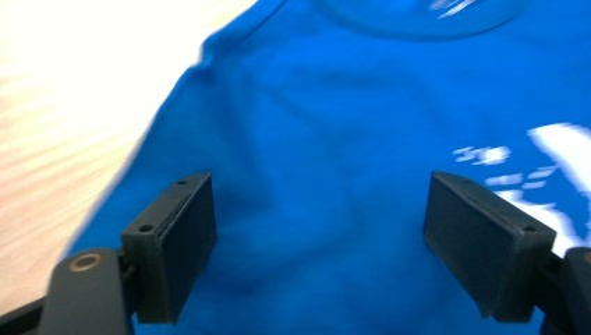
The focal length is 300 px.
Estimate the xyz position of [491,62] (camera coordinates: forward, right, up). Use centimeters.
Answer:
(14.6, 9.5, 5.2)

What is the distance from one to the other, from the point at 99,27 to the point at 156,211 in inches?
5.42

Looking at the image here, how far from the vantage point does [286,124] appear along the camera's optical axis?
116 mm

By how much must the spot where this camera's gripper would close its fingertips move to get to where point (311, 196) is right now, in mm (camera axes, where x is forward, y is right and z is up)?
(-14, -4, -2)

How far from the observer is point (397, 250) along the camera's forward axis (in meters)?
0.092

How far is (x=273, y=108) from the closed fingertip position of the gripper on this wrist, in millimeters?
37

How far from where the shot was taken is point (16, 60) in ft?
0.474

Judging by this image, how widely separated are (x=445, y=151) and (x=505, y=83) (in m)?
0.060

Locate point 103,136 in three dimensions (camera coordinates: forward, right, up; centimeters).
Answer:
(12.8, -8.1, 1.3)

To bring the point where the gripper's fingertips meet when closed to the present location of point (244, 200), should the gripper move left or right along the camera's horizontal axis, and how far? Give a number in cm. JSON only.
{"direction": "left", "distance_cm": 2.6}

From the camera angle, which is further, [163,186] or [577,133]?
[577,133]

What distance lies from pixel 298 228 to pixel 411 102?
0.232ft

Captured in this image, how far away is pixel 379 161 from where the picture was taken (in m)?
0.106

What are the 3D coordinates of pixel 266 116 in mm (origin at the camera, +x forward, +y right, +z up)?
(118, -11, 20)

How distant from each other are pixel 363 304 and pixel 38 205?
0.123 m

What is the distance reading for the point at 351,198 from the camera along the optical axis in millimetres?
99

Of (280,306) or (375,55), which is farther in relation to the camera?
(375,55)

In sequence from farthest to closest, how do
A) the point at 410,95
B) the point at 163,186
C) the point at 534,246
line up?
1. the point at 410,95
2. the point at 163,186
3. the point at 534,246

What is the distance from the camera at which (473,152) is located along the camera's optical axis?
0.110 metres

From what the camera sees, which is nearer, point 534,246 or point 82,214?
point 534,246

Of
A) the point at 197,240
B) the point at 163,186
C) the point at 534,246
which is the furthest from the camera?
the point at 163,186

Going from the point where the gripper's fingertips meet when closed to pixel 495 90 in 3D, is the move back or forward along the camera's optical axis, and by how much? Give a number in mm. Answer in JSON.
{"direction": "forward", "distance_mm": 18}

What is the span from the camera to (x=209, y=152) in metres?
0.107

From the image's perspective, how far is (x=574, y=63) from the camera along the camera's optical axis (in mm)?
146

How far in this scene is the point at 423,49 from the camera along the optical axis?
0.490 feet

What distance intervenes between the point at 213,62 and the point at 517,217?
4.85 inches

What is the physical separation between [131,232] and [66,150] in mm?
89
